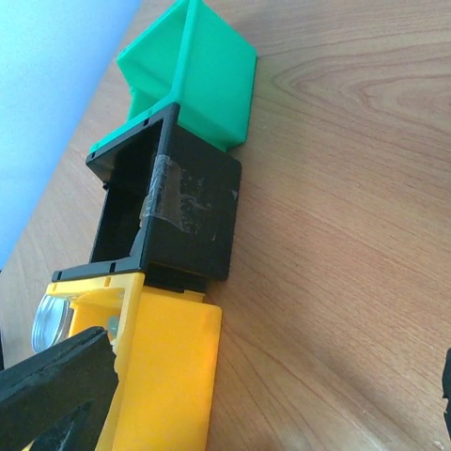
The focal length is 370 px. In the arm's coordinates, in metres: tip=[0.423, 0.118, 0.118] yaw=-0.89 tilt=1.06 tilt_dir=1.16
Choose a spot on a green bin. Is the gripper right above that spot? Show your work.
Green bin: pixel (190, 60)
Going straight down, the gripper lands at: (429, 373)
Offset right in the picture ≈ -0.118 m
Offset up in the picture ≈ 0.219 m
Picture right, in the arm's axes = (cos(yaw), sin(yaw)) = (cos(-0.89), sin(-0.89)) = (0.629, -0.777)
Picture up, in the arm's axes = (-sin(yaw), cos(yaw)) = (0.777, 0.629)
Move = offset right × picture right + offset up × picture up = -0.118 × (0.629, -0.777) + 0.219 × (0.777, 0.629) = (0.096, 0.229) m
New position = tip + move = (0.423, 0.118) + (0.096, 0.229) = (0.519, 0.347) m
Distance to move = √(0.096² + 0.229²) = 0.248 m
Lined up (within 0.02 m)? 0.248 ≥ 0.02, so no
